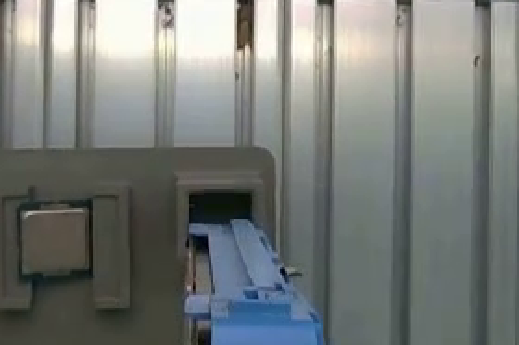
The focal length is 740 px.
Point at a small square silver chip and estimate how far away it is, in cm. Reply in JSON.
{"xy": [58, 240], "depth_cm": 35.1}
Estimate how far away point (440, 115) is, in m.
0.372
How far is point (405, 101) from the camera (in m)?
0.375
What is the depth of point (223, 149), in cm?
36.2
